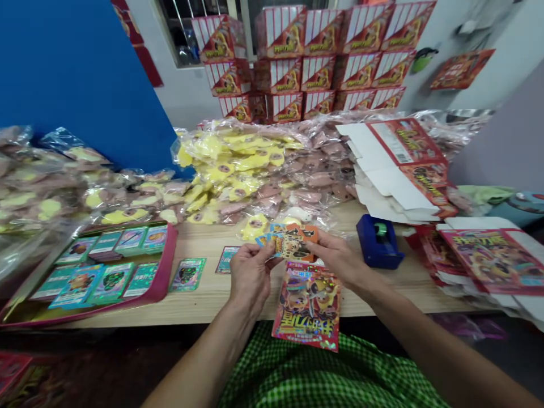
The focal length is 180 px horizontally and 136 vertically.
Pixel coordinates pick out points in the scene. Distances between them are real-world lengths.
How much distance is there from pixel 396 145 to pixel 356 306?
1.696ft

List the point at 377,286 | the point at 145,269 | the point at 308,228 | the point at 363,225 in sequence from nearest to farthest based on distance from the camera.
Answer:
the point at 377,286 → the point at 308,228 → the point at 145,269 → the point at 363,225

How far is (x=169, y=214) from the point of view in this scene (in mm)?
560

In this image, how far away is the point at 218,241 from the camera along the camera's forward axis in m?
0.49

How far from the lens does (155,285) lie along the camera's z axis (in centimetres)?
34.5

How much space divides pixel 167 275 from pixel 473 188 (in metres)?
0.85

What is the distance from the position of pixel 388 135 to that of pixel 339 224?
35.5 centimetres

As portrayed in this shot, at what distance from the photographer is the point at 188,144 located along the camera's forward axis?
0.54 metres

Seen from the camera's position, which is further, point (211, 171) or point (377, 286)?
point (211, 171)

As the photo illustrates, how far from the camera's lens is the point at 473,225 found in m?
0.39

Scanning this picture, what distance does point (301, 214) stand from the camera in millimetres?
522

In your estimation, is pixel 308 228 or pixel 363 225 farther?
pixel 363 225

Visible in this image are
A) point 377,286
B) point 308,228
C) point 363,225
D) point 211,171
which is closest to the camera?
point 377,286

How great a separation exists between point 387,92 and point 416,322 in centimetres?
120.7

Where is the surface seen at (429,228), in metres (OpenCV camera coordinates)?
(0.377, 0.079, 0.435)

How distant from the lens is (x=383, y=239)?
1.309 feet

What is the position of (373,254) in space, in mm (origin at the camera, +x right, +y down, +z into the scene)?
(222, 150, 397)

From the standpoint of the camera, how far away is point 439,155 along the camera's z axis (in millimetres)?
501

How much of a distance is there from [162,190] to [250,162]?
322 millimetres

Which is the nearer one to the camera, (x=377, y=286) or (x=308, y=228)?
(x=377, y=286)

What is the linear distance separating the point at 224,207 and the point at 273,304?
357 millimetres

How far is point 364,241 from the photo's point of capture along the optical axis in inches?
17.05

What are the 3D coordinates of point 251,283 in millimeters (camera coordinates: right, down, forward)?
(-31, 154, 259)
